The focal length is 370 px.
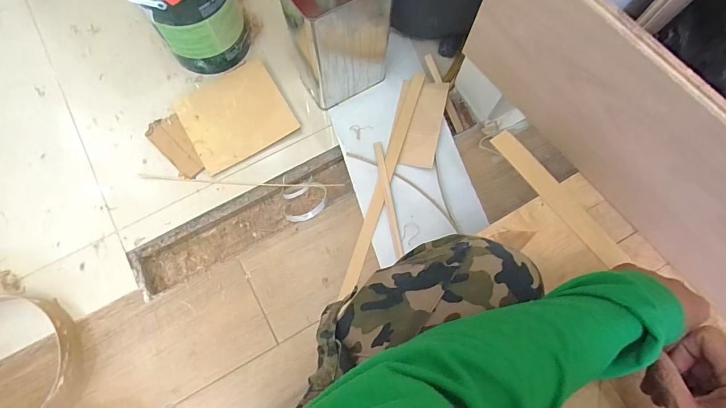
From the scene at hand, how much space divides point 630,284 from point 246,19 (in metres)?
0.771

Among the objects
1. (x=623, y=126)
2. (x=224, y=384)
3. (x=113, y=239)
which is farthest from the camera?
(x=113, y=239)

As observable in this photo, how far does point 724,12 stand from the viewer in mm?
549

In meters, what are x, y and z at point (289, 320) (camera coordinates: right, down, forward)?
(-0.127, 0.201, 0.638)

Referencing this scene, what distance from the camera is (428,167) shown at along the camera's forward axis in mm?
710

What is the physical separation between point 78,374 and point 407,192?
0.637 metres

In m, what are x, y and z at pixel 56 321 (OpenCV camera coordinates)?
(-0.494, 0.190, 0.596)

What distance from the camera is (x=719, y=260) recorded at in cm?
41.3

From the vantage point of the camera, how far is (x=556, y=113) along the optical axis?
0.476 meters

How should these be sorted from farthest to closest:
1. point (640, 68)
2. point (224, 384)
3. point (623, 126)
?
point (224, 384) → point (623, 126) → point (640, 68)

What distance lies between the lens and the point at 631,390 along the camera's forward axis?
16.68 inches

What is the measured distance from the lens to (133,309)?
64.2cm

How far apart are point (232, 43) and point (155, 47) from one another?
18.9cm

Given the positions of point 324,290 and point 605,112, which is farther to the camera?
point 324,290

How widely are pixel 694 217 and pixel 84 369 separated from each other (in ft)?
2.916

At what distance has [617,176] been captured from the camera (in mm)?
463

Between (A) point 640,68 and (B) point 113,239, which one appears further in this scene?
(B) point 113,239

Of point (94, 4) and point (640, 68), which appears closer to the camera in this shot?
point (640, 68)

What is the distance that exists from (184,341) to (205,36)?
1.773 ft

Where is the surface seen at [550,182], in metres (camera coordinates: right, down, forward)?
(0.252, -0.029, 0.497)

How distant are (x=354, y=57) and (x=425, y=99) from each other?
179mm

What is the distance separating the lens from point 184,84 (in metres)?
0.764

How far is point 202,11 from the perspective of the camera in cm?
62.8
